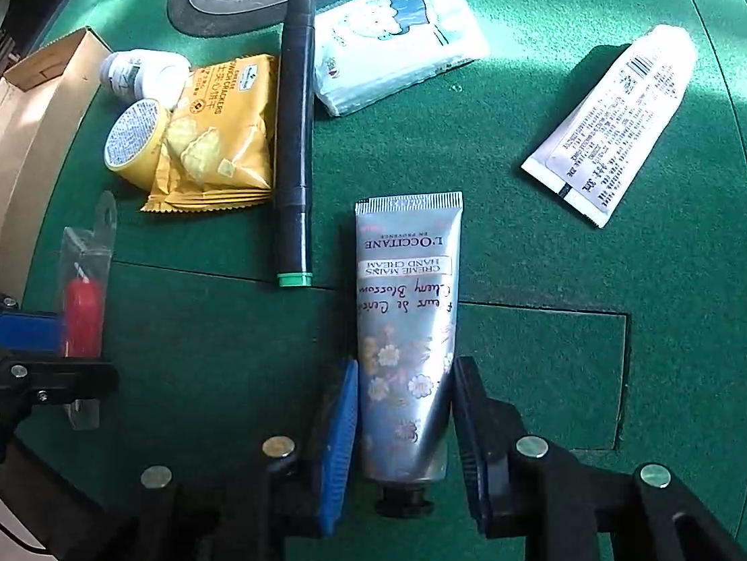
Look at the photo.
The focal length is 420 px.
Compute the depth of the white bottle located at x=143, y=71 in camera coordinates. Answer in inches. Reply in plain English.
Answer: Looking through the camera, the white bottle located at x=143, y=71 is about 6.2 in away.
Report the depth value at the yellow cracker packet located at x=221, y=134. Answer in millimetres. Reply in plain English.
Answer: From where the picture was taken, the yellow cracker packet located at x=221, y=134 is about 144 mm away.
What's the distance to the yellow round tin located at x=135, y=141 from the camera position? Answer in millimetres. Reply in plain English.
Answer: The yellow round tin located at x=135, y=141 is at a depth of 145 mm.
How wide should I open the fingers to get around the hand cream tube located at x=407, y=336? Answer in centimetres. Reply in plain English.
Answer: To grasp the hand cream tube located at x=407, y=336, the gripper must open about 2.7 cm.
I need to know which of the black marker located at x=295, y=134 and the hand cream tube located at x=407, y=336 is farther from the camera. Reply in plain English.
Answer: Of the black marker located at x=295, y=134 and the hand cream tube located at x=407, y=336, the one sitting further away is the black marker.
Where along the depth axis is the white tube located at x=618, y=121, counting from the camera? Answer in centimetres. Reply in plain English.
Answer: The camera is separated from the white tube located at x=618, y=121 by 13.0 cm.
